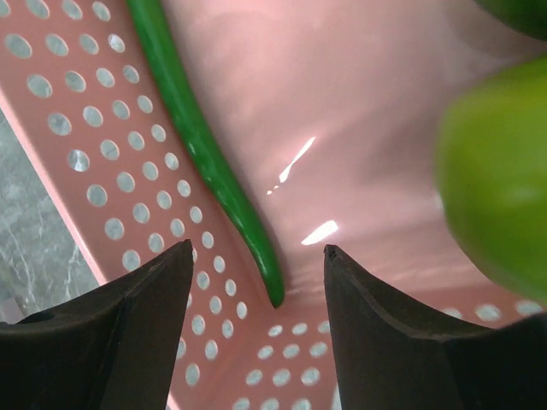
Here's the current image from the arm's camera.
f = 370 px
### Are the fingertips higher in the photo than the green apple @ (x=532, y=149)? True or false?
False.

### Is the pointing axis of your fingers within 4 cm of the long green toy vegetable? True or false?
False.

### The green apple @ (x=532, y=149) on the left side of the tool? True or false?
False.

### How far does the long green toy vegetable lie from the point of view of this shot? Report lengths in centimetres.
17.4

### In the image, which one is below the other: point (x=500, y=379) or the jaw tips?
Point (x=500, y=379).

